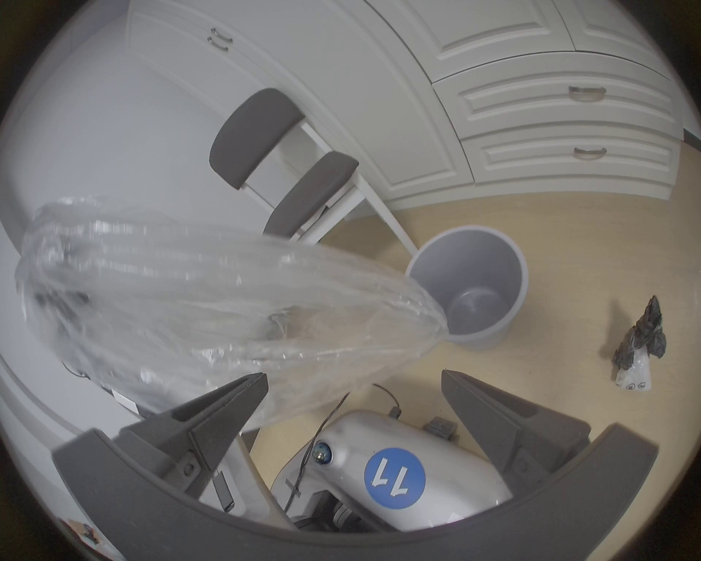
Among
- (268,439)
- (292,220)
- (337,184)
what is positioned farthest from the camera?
(268,439)

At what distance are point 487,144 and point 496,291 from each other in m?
0.434

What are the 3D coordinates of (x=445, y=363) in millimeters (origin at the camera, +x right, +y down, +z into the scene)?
(259, 221, 454)

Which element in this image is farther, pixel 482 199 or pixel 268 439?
pixel 268 439

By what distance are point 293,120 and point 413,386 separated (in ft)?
3.109

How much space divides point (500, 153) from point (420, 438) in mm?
737

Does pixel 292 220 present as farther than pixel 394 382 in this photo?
No

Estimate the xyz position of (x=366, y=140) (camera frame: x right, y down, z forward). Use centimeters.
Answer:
(5.9, -51.0, 58.9)

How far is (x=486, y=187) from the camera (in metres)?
0.554

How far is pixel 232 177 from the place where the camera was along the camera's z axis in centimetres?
60.1

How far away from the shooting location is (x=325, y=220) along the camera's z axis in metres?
0.455

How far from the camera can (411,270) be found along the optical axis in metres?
0.388

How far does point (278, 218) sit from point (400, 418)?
0.697 m

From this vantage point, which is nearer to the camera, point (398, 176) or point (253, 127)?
point (253, 127)

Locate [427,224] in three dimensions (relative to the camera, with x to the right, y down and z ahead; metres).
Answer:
(0.320, -0.235, 0.733)

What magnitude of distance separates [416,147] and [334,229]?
0.789 metres

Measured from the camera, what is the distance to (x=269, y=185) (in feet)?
3.378

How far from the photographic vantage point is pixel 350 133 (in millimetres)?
584

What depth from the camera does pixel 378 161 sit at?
0.662 meters

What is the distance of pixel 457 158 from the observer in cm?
50.6

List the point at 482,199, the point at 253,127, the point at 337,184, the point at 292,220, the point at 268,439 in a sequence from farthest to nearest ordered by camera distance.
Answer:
the point at 268,439
the point at 482,199
the point at 253,127
the point at 292,220
the point at 337,184

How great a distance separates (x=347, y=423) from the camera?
0.984 feet

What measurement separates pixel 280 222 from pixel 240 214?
0.658m
